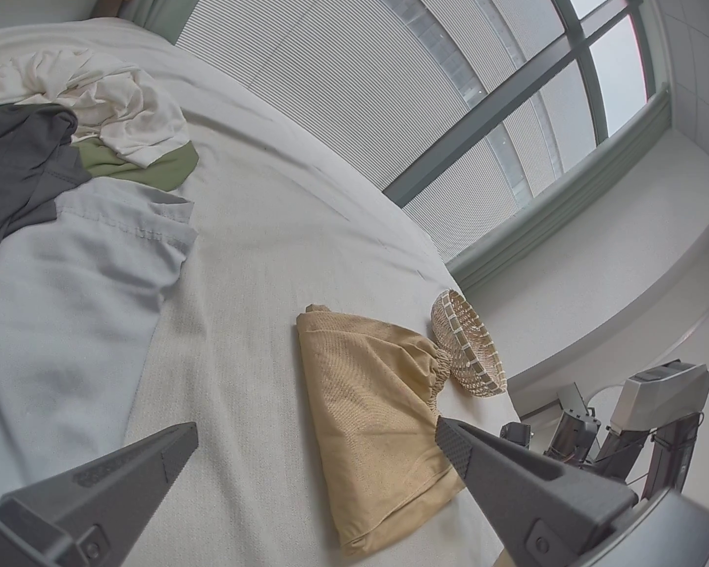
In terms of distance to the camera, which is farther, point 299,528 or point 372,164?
point 372,164

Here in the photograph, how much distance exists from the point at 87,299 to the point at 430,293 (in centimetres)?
78.1

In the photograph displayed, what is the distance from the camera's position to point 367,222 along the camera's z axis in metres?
0.700

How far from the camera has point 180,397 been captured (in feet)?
0.459

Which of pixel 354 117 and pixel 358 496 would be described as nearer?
pixel 358 496

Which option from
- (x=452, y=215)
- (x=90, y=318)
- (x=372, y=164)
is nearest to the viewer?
(x=90, y=318)

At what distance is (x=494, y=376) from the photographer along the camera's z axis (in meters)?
0.604

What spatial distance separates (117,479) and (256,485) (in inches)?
5.97

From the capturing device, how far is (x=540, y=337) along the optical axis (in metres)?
1.628

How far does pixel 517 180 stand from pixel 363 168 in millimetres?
1021

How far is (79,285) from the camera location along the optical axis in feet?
0.344

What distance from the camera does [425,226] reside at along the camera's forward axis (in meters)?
1.626

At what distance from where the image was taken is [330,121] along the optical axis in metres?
1.111

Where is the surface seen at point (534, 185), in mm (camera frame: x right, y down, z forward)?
(1247, -670, 1530)

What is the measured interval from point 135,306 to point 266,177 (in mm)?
346

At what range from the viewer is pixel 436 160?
52.19 inches

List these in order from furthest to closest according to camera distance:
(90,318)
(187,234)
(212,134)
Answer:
(212,134) > (187,234) > (90,318)

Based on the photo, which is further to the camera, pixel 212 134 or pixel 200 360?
pixel 212 134

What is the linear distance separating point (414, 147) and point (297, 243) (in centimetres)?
126.0

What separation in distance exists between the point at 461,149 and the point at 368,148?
0.505m

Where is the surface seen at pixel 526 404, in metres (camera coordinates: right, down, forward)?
(1.577, 1.042, 1.941)

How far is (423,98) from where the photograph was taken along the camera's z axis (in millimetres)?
1135

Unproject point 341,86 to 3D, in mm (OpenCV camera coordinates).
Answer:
(-27, -906, 1003)
